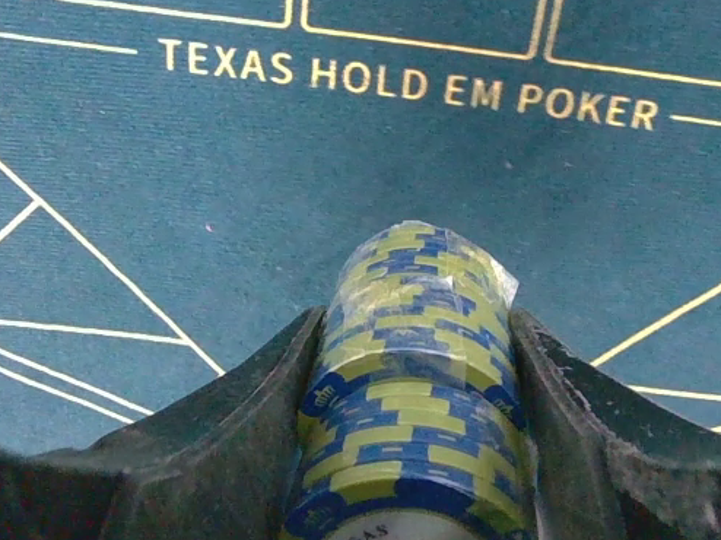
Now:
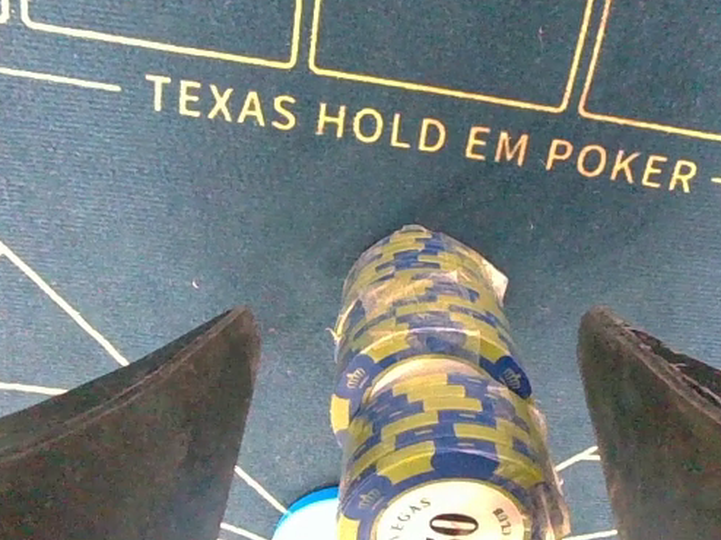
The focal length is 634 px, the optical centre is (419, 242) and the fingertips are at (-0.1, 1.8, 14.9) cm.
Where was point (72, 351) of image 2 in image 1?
[102, 293]
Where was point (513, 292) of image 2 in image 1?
[495, 228]
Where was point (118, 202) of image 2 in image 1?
[138, 155]
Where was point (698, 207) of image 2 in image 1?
[660, 144]
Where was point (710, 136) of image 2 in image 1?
[667, 77]
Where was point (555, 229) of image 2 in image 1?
[529, 169]
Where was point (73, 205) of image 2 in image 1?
[100, 159]
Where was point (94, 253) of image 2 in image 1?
[119, 202]
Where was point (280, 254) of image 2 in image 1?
[284, 198]
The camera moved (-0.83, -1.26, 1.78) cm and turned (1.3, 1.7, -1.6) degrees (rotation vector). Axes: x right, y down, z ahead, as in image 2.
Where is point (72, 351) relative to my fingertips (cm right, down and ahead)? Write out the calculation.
In image 1: (102, 293)
Lens distortion: small
Corrected for the turn = (102, 293) rotated by (-1.3, -1.7, 1.6) degrees = (76, 299)
Disparity in y = 299 - 351 = -52 px
Pixels from centre = 299 - 242 = 57 px
Depth = (focal length * move down - pixels from centre * move ahead) / disparity = (634 * (-1.26) - 57 * 1.78) / (-52) = (-798.84 - 101.46) / (-52) = -900.3 / (-52) = 17.3 cm
Right of the camera = (x - centre x) * depth / focal length = (72 - 419) * 17.3 / 634 = -9.5 cm
Down from the camera = (y - centre y) * depth / focal length = (351 - 242) * 17.3 / 634 = 3.0 cm
Offset = (right, down, depth) - fingertips = (-9.5, 3.0, 17.3) - (-0.1, 1.8, 14.9) = (-9.4, 1.2, 2.4) cm
If I closed now, would that point be between the fingertips? no
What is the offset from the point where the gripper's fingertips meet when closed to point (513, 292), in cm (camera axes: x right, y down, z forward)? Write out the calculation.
In image 1: (495, 228)
Lens distortion: small
Corrected for the turn = (495, 228) rotated by (-1.3, -1.7, 1.6) degrees = (476, 244)
Disparity in y = 244 - 292 = -48 px
Pixels from centre = 244 - 242 = 2 px
Depth = (focal length * move down - pixels from centre * move ahead) / disparity = (634 * (-1.26) - 2 * 1.78) / (-48) = (-798.84 - 3.56) / (-48) = -802.4 / (-48) = 16.7 cm
Right of the camera = (x - centre x) * depth / focal length = (513 - 419) * 16.7 / 634 = 2.5 cm
Down from the camera = (y - centre y) * depth / focal length = (292 - 242) * 16.7 / 634 = 1.3 cm
Offset = (right, down, depth) - fingertips = (2.5, 1.3, 16.7) - (-0.1, 1.8, 14.9) = (2.6, -0.5, 1.8) cm
If I closed now, would that point be between the fingertips? no
